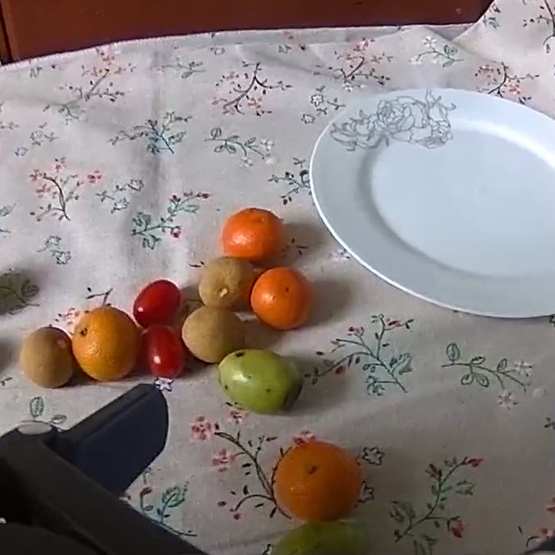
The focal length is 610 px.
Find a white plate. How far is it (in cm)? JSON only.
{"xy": [472, 201], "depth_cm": 37.7}
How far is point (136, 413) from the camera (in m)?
0.111
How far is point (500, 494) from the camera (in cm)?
25.0
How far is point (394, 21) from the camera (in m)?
0.495
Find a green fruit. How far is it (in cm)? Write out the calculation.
Position in the image: (262, 382)
Endpoints: (219, 381), (301, 381)
Size in pixels = 301 - 219 = 82 px
Physical size ≈ 3.6 cm
Depth = focal length × physical size / size in pixels = 610 × 3.6 / 82 = 26.8 cm
